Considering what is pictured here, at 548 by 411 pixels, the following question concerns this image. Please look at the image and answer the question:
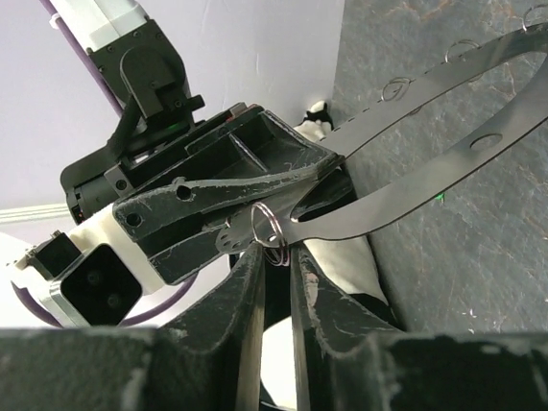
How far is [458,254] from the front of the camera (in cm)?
49.4

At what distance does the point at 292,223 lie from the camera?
0.542 ft

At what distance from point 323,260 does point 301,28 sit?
1.555ft

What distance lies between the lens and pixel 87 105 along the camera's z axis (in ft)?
2.899

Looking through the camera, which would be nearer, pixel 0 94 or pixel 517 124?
pixel 517 124

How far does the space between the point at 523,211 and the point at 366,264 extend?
379 millimetres

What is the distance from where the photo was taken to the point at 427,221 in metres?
0.559

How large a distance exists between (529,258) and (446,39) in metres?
0.255

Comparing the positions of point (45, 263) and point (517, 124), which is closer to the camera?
point (517, 124)

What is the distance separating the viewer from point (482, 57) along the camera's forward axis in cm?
19.2

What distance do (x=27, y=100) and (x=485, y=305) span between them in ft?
2.963

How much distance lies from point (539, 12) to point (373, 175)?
1.381ft

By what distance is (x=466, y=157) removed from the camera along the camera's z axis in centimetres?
12.4

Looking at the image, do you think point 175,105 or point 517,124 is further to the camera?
point 175,105

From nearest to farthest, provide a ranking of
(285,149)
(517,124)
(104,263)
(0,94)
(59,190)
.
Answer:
(517,124) → (285,149) → (104,263) → (0,94) → (59,190)

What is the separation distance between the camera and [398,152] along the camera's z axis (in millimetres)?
625

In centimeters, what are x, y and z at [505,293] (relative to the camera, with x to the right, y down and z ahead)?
(23.5, 8.9, 41.6)

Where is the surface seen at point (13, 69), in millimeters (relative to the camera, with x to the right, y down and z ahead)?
(-502, -262, 801)

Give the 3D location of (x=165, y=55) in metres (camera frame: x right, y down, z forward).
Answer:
(-0.081, -0.113, 0.311)

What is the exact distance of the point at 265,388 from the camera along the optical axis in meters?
0.699

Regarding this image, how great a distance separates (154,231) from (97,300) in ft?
0.168

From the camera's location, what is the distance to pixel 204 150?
227 millimetres

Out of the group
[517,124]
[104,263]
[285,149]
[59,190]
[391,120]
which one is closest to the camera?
[517,124]
